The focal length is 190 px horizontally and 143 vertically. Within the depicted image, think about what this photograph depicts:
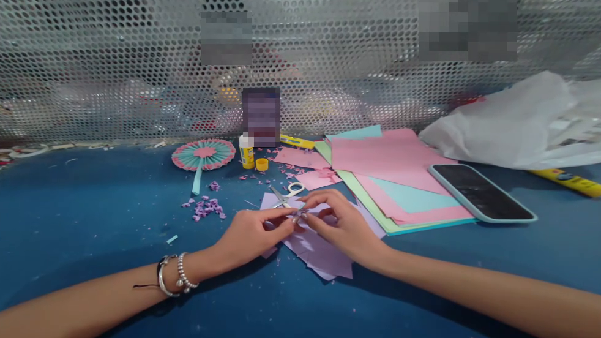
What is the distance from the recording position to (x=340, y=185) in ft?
1.265

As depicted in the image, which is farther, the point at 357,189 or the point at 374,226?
the point at 357,189

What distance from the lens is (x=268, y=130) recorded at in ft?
1.426

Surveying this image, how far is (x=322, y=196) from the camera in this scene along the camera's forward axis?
0.258 meters

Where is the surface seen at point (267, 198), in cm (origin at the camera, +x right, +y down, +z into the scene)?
(-5.8, 7.0, 33.1)

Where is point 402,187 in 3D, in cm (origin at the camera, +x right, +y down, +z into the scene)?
(17.7, 4.6, 39.1)

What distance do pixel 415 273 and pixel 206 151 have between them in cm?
42.5

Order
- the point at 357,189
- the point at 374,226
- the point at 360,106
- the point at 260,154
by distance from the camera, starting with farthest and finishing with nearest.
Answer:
1. the point at 360,106
2. the point at 260,154
3. the point at 357,189
4. the point at 374,226

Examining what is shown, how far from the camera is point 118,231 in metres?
0.236

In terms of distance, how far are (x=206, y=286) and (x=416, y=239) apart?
0.957 ft

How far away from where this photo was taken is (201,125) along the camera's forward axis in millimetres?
506

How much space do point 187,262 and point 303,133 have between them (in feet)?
1.458

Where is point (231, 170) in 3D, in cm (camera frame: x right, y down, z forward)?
(-14.5, 0.5, 38.3)

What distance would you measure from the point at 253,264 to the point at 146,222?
0.191m

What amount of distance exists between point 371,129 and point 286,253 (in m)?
0.442

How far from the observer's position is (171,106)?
0.554 m

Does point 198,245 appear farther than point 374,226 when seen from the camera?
No

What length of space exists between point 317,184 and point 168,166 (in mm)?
322

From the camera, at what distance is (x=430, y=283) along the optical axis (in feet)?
0.724

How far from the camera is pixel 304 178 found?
0.388 metres

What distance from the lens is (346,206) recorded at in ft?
0.800

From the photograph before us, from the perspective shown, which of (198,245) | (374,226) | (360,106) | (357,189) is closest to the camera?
(198,245)
